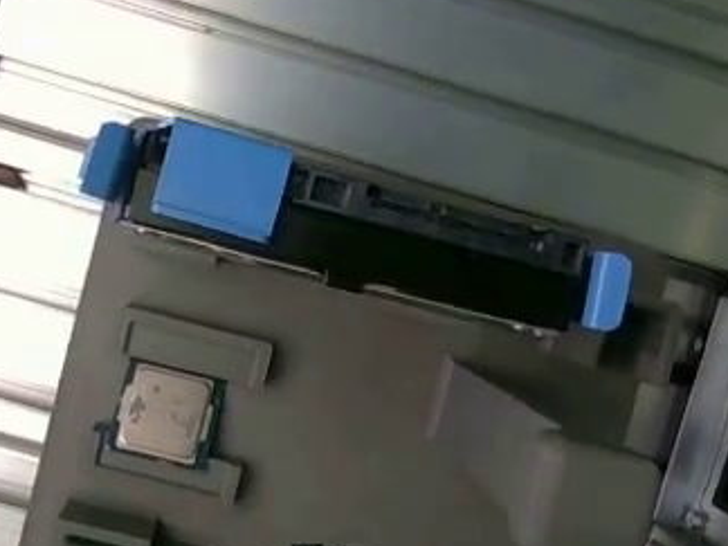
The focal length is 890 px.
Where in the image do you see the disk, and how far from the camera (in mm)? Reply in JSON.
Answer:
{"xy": [430, 241], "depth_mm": 194}

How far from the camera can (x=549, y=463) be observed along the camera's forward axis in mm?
213

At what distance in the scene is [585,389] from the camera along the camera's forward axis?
0.358m

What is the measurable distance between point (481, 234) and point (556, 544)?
75 millimetres

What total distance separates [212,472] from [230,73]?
15.3 centimetres

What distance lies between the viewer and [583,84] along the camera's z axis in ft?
1.175

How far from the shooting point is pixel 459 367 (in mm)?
341

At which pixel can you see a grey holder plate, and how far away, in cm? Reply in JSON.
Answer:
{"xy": [320, 452], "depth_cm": 34.5}

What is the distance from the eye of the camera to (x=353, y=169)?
1.143ft

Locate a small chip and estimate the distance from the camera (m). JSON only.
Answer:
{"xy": [169, 416], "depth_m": 0.327}

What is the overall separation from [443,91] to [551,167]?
0.052m

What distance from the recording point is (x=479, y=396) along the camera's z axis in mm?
299

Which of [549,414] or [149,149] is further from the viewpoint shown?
[549,414]

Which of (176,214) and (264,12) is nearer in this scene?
(176,214)

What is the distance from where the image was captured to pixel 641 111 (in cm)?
36.2

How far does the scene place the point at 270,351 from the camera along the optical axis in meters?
0.330

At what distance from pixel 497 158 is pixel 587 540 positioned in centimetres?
17.8

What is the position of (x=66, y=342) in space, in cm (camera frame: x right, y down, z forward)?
(-11.6, 2.7, 33.7)

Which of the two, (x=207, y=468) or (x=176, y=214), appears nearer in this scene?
(x=176, y=214)

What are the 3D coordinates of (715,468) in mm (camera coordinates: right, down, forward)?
(133, 74, 355)
